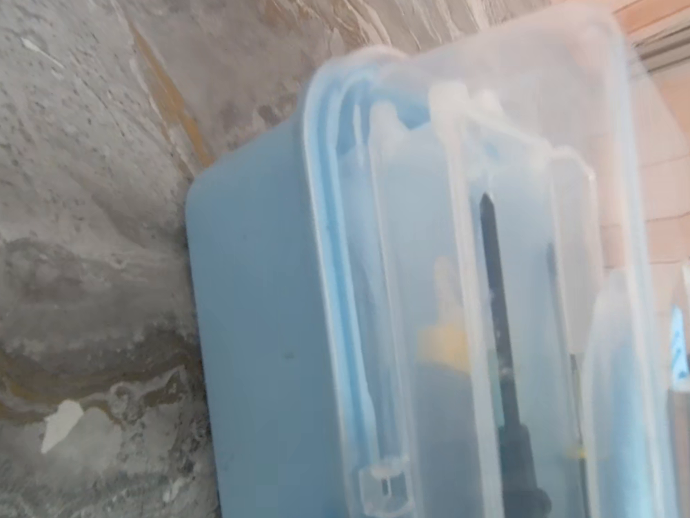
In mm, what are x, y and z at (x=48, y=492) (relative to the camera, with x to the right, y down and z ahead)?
(-76, 56, 120)

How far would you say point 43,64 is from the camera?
5.33 inches

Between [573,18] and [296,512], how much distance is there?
119 mm

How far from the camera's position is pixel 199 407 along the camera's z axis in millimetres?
153

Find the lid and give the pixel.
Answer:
[500, 298]

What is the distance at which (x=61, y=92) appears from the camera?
0.451ft

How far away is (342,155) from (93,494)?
4.26 inches

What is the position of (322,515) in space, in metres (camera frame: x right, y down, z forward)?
(-0.005, 0.058, 0.108)

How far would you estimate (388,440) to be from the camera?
0.323 ft

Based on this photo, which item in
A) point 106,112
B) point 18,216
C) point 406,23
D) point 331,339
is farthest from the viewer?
point 406,23

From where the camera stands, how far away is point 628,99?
83mm

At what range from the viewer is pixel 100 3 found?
150 millimetres

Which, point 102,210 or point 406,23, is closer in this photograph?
point 102,210

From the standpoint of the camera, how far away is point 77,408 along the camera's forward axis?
128mm

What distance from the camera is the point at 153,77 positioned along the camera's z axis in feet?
0.52

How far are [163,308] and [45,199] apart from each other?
0.04 metres

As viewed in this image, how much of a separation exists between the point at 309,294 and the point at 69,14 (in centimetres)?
10.6

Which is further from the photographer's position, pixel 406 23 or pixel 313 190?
pixel 406 23
